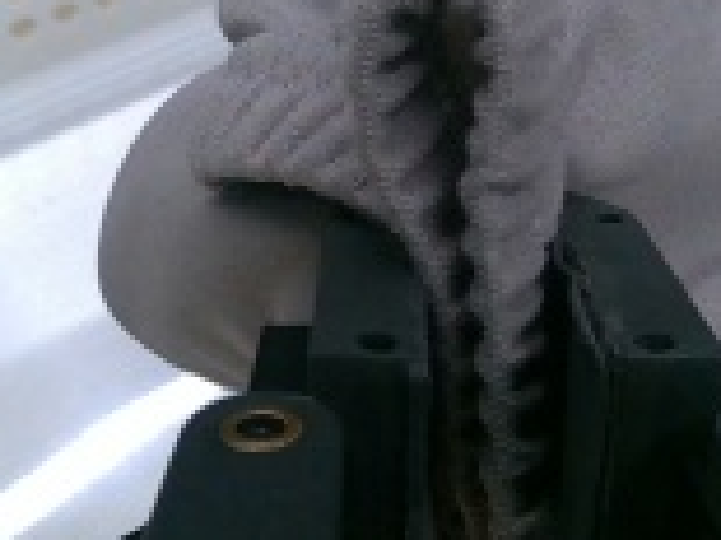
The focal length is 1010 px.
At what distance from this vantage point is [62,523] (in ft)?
0.847

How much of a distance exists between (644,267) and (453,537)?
0.033m

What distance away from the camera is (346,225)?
0.336 ft

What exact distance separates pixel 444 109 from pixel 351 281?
18 mm

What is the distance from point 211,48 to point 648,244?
29.4cm

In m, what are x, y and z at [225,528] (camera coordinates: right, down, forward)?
(-0.008, 0.016, 0.064)

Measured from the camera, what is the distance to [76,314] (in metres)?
0.294

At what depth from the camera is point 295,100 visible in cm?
10.7

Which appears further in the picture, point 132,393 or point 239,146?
point 132,393

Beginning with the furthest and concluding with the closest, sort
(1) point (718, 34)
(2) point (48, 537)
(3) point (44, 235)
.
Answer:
1. (3) point (44, 235)
2. (2) point (48, 537)
3. (1) point (718, 34)

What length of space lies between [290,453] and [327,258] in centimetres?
2.8

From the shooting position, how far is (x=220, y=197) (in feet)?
0.407

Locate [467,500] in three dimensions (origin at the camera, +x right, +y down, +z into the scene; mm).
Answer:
(10, 22, 97)

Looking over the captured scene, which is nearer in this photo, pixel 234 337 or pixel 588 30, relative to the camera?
pixel 588 30

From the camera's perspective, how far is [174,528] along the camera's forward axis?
6.4 cm

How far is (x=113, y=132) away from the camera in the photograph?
33.6 centimetres

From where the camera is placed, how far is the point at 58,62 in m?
0.342

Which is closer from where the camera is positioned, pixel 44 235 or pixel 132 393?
pixel 132 393

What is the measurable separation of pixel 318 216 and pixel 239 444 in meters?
0.044

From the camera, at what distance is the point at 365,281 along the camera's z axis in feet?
0.299

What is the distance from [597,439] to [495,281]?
0.018 m

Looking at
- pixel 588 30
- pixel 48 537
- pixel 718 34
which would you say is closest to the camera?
pixel 588 30

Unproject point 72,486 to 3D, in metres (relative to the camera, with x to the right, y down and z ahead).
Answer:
(-0.074, 0.055, 0.264)
